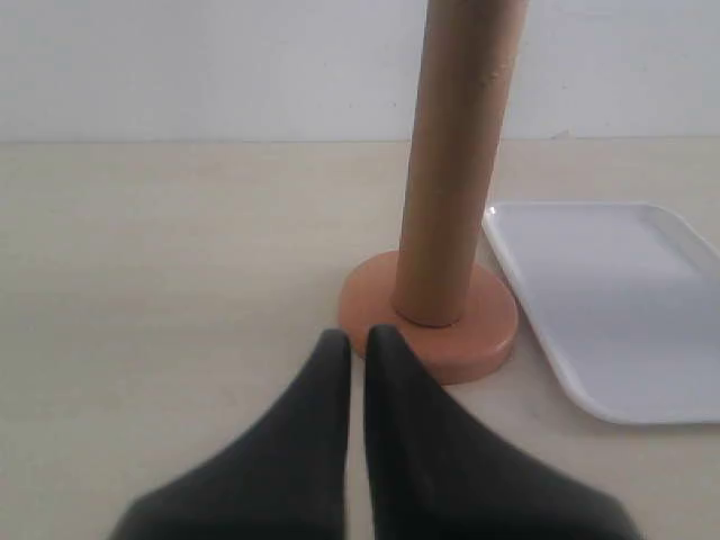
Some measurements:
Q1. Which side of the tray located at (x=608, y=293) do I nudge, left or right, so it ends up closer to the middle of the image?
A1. right

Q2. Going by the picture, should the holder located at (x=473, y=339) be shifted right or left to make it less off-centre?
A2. left

